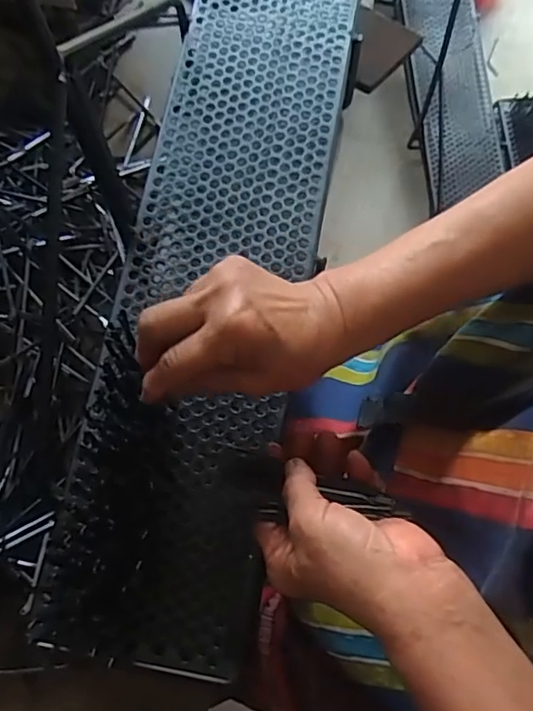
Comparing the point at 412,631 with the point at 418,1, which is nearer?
the point at 412,631

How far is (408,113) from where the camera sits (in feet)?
3.850

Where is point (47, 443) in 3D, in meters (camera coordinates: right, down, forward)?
(-0.182, 0.074, 0.483)

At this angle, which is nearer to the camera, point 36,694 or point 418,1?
point 36,694

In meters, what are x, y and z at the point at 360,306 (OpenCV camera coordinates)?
(0.055, -0.028, 0.347)

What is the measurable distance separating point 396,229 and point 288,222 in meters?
0.885

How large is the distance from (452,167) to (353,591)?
993mm

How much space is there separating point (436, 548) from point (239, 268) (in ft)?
0.620

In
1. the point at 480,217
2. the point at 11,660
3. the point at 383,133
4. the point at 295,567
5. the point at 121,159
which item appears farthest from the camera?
the point at 383,133

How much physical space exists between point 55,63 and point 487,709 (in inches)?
15.24

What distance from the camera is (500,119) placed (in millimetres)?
1144

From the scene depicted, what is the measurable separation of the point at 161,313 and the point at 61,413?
0.652 feet

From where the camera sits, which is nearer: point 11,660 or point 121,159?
point 11,660

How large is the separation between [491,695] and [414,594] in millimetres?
55

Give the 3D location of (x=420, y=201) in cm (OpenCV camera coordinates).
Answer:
(32.1, -31.8, 125.9)

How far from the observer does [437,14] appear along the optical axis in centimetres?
120.6

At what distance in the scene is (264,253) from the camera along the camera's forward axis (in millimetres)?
462

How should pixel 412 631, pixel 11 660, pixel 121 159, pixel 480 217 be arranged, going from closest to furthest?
pixel 412 631, pixel 480 217, pixel 11 660, pixel 121 159

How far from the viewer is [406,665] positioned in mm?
271

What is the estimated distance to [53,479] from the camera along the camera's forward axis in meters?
0.470

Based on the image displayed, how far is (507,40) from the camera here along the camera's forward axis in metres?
1.349

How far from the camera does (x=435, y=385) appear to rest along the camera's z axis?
0.402m

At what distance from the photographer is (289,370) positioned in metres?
0.339
